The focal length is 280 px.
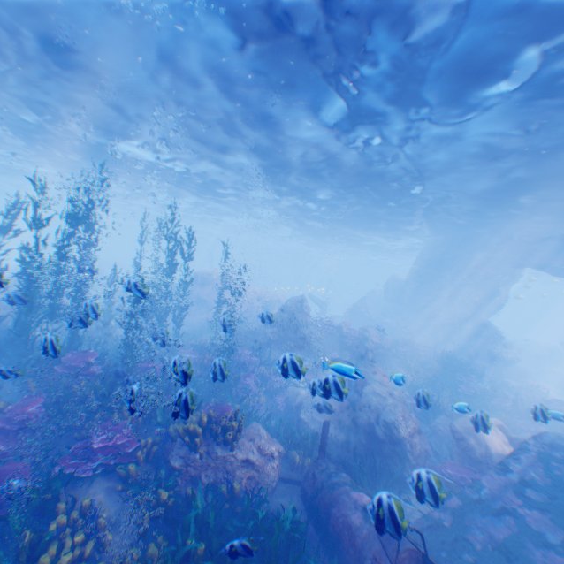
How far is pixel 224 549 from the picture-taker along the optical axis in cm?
452

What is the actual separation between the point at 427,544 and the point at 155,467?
660 centimetres

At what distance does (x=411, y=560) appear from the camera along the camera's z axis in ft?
15.5

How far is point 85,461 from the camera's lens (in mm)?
6718

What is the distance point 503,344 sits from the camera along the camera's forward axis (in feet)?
84.0

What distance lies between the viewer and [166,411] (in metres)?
9.11

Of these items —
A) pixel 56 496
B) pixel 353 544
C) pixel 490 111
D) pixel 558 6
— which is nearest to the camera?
pixel 353 544

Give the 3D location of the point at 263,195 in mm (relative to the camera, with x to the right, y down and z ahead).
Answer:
(-1595, -7664, 25140)

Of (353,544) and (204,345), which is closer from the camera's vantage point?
(353,544)

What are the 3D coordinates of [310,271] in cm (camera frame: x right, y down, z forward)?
(674, -238, 6600)

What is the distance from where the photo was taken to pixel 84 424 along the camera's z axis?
25.5 ft

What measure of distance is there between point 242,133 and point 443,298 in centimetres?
2539

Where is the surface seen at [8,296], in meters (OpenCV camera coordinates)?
(-7.62, 0.41, 7.89)

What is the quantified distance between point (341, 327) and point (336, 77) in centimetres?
1477

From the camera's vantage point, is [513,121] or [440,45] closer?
[440,45]

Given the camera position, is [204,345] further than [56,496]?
Yes

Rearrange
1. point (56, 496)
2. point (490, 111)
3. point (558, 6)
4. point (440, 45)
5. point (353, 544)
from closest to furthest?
point (353, 544) → point (56, 496) → point (558, 6) → point (440, 45) → point (490, 111)

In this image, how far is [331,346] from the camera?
779 inches

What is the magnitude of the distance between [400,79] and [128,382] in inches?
496

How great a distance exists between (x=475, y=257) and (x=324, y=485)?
25.6 m

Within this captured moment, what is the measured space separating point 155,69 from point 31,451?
507 inches

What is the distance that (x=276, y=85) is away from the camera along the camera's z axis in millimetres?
10460

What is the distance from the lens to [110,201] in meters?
40.2
